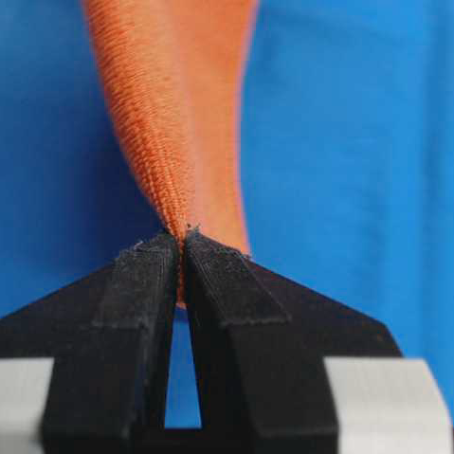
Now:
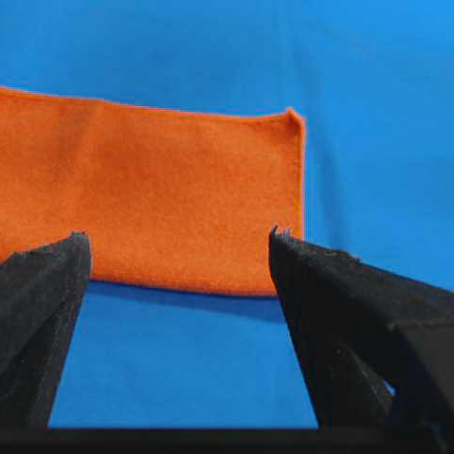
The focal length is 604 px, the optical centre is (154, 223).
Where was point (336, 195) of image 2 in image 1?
[442, 87]
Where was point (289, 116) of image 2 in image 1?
out of view
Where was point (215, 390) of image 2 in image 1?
hidden
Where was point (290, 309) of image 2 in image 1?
on the gripper
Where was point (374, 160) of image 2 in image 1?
out of view
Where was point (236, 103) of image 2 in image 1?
out of view
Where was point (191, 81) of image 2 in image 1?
out of view
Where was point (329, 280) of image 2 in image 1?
on the gripper
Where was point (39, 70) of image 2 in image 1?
out of view
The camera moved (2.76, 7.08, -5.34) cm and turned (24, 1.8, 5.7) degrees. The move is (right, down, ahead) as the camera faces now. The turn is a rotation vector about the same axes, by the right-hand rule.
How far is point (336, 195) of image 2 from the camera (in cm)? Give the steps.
Same point in image 1: (442, 87)
Lens distortion: small
Without the rotation = (442, 87) rotated by (-24, -1.8, -5.7) degrees = (413, 317)
Shift in y = 317 - 195 = 122 px
Pixels from centre = 317 - 223 = 94 px
Depth = (focal length × move down - pixels from centre × move ahead) / shift = (604 × 7.08 - 94 × (-5.34)) / 122 = (4276.32 - (-501.96)) / 122 = 4778.28 / 122 = 39.2 cm
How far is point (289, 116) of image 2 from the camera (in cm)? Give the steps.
Same point in image 1: out of view, so can't triangulate
Depth ≈ 43.2 cm
